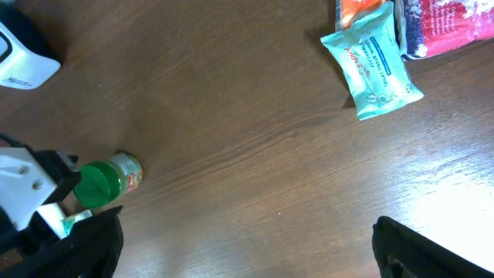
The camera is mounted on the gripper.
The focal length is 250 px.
in the photo, does the pale green pouch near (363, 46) have to go down or up to get to the green-lidded jar?
Answer: Down
With the pale green pouch as reference, answer right or left: where is the green-lidded jar in the image?
Answer: Left
Does the green-lidded jar measure under 7.5 cm across?
Answer: Yep
